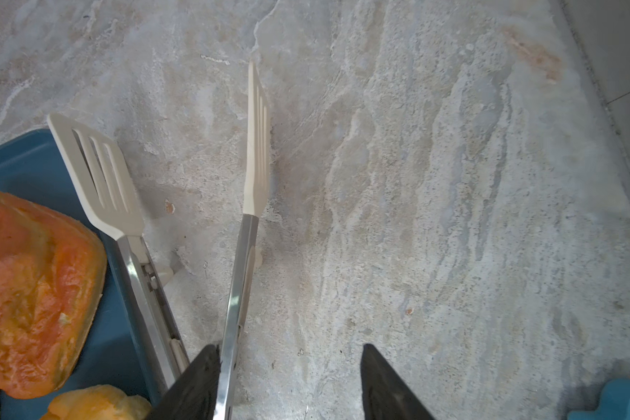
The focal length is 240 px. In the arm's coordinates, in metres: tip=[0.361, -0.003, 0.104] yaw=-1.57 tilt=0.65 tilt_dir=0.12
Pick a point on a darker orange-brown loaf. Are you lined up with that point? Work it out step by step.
Darker orange-brown loaf: pixel (21, 287)
Going straight down, the gripper lands at: (292, 314)
Offset right in the image ~ -0.172 m
Offset up in the image ~ 0.023 m
Image right, in the arm's axes = (cos(yaw), sin(yaw)) = (cos(-1.57), sin(-1.57)) = (0.001, -1.000)
Image up, in the arm's axes = (-sin(yaw), cos(yaw)) = (1.000, 0.001)
Move = offset right * image right + offset up * image up = -0.172 * (0.001, -1.000) + 0.023 * (1.000, 0.001) = (0.023, 0.172) m
Target = tip + move = (0.361, -0.003) + (0.023, 0.172) = (0.384, 0.169) m
Length of the move = sqrt(0.023**2 + 0.172**2) = 0.174 m
Lined up (within 0.02 m)? 0.174 >= 0.02, so no
